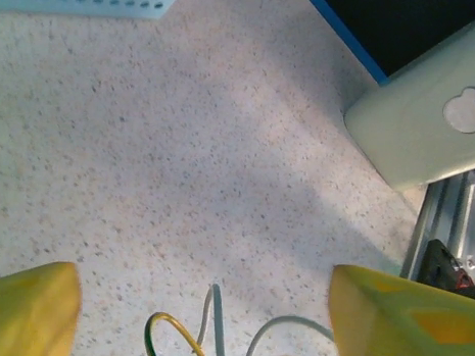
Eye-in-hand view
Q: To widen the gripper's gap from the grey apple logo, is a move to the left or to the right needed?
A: left
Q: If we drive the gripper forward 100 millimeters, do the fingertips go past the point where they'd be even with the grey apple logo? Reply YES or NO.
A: NO
